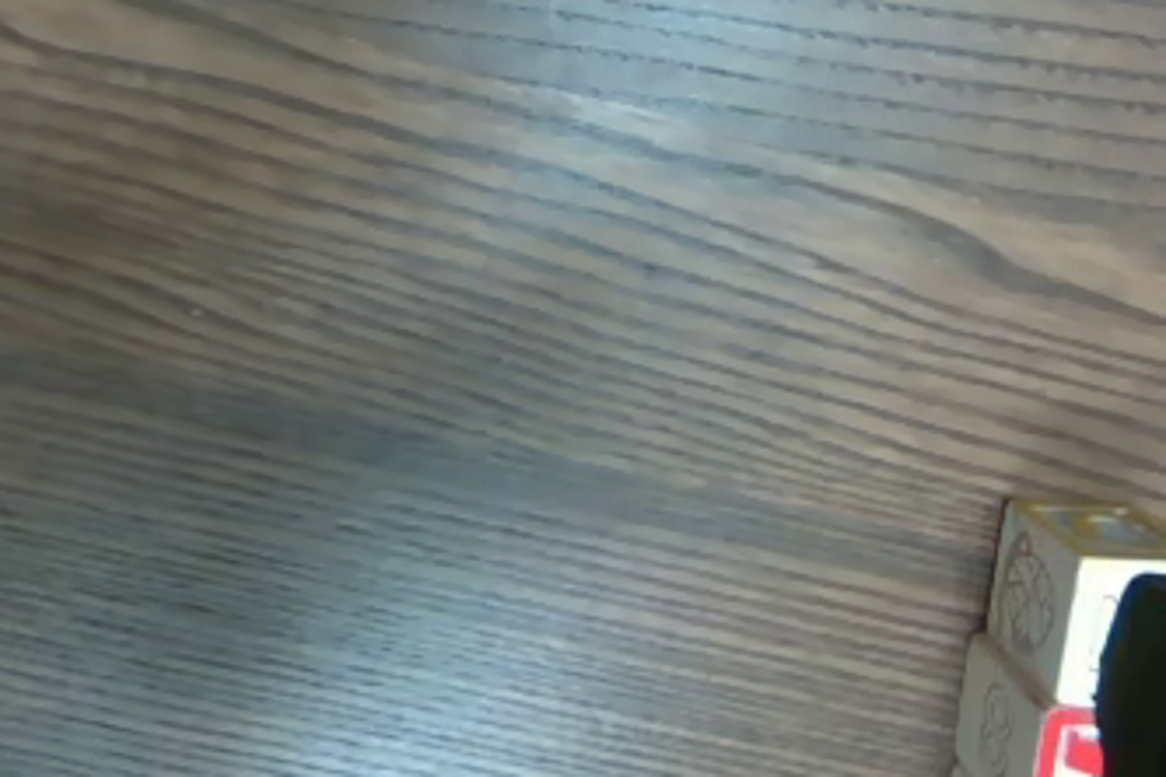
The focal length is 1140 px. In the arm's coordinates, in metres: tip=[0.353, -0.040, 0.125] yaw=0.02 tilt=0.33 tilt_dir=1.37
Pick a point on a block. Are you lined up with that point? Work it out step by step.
Block: at (1083, 547)
Going straight down, the gripper lands at: (436, 318)
Offset right in the picture ≈ 0.124 m
Offset up in the picture ≈ -0.040 m
Picture right, in the arm's axes = (cos(yaw), sin(yaw)) = (cos(0.02), sin(0.02)) = (1.000, 0.020)
Picture up, in the arm's axes = (-sin(yaw), cos(yaw)) = (-0.020, 1.000)
Move = offset right × picture right + offset up × picture up = 0.124 × (1.000, 0.020) + (-0.040) × (-0.020, 1.000) = (0.125, -0.038) m
Target = tip + move = (0.353, -0.040) + (0.125, -0.038) = (0.478, -0.078) m
Distance to move = √(0.125² + (-0.038)²) = 0.131 m
Lined up (within 0.02 m)? 0.131 ≥ 0.02, so no
